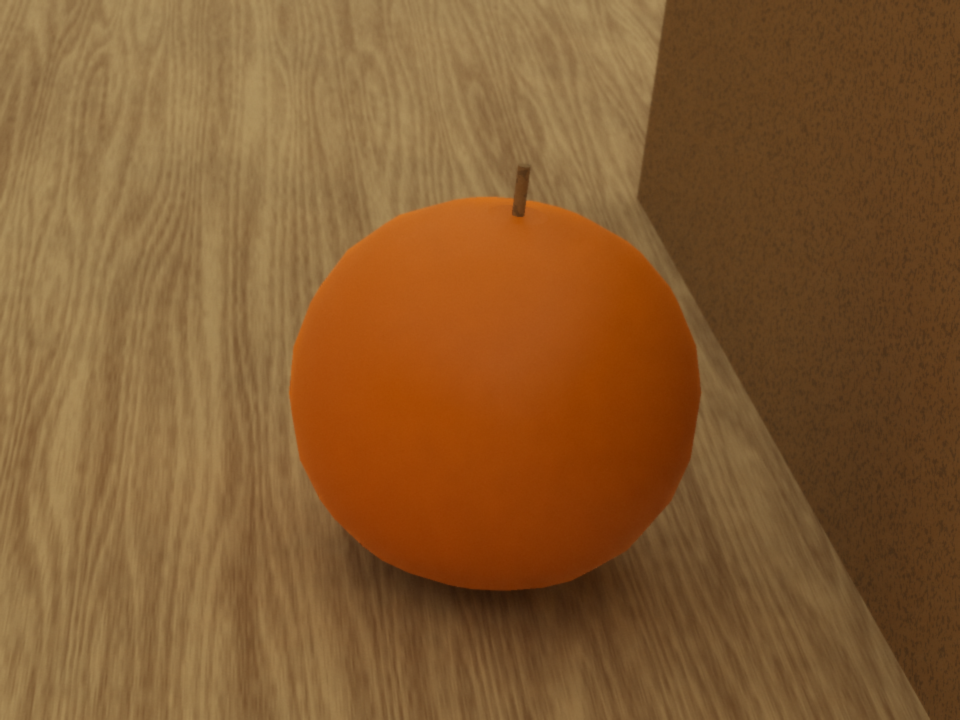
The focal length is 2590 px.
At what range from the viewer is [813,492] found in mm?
579

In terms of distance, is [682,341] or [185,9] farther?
[185,9]

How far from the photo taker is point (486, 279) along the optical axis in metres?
0.49

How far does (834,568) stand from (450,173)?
0.26 m

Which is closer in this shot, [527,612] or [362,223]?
[527,612]

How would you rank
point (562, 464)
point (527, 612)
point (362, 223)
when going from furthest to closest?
point (362, 223) > point (527, 612) > point (562, 464)

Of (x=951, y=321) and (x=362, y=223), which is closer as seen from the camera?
(x=951, y=321)

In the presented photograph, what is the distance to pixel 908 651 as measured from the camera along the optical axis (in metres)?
0.51

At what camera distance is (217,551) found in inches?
20.66

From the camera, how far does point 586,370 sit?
48.3 cm

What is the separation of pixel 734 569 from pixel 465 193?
0.24m

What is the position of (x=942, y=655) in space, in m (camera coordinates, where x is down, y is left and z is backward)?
(0.056, -0.087, -0.490)

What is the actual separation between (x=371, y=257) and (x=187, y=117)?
12.19 inches

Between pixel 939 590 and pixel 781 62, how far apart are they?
17.7 cm

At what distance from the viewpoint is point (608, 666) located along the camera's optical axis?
49.9 cm

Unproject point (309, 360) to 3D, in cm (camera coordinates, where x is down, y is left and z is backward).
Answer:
(0.0, 3.3, -50.2)

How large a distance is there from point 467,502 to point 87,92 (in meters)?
0.36

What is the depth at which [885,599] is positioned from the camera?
525 millimetres

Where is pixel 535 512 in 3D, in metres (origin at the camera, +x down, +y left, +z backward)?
(0.029, -0.010, -0.486)

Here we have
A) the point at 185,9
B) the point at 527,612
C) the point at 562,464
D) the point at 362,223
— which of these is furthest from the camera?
the point at 185,9

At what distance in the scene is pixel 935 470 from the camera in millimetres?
500

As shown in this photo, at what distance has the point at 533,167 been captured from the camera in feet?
2.60
